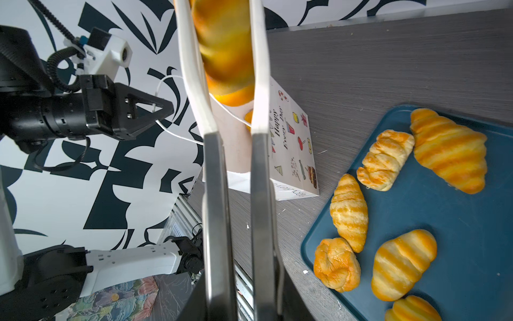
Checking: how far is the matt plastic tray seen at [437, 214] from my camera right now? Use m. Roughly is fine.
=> Somewhere near 0.30 meters.
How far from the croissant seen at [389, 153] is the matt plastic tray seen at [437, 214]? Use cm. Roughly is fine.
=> It comes to 12 centimeters.
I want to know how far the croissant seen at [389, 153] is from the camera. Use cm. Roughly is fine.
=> Roughly 33 centimeters from the viewpoint.
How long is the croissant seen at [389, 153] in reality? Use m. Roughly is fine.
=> About 0.11 meters, I think.
